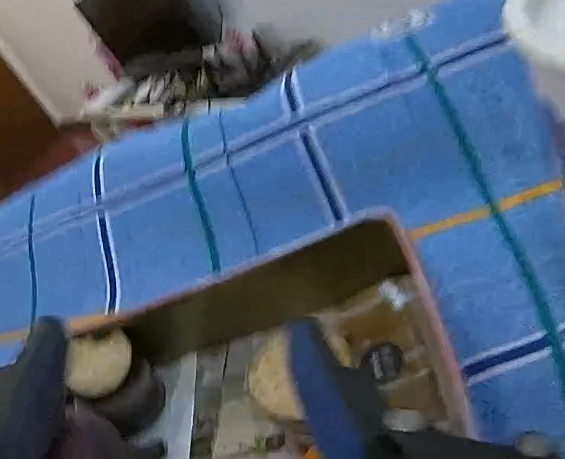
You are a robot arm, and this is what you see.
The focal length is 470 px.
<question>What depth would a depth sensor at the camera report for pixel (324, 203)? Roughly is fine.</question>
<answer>10 in</answer>
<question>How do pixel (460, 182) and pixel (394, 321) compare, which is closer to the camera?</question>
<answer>Pixel (394, 321)</answer>
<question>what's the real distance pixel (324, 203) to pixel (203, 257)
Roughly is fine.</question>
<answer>3 in</answer>
